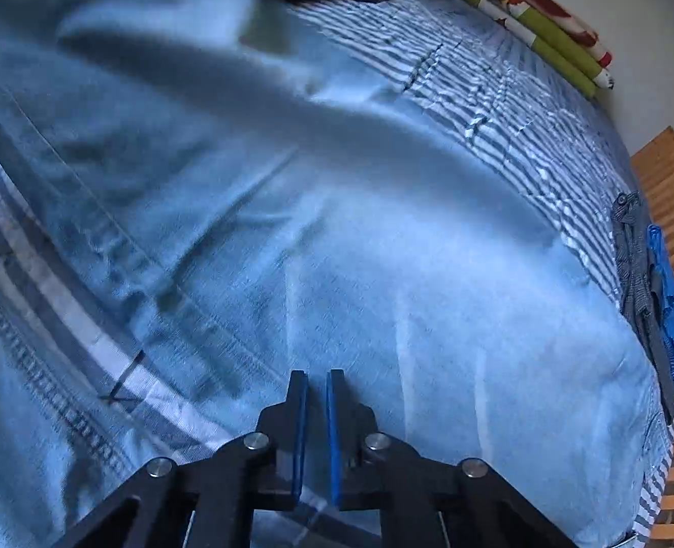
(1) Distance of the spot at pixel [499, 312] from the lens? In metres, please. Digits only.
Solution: 0.16
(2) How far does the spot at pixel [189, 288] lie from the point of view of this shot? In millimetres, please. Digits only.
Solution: 118
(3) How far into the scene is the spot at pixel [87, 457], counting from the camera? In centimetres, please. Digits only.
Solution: 8
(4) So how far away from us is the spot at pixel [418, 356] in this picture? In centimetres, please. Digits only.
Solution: 14
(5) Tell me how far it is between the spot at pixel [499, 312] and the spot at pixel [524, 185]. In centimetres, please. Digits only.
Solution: 16
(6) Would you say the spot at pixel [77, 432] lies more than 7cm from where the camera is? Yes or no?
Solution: Yes
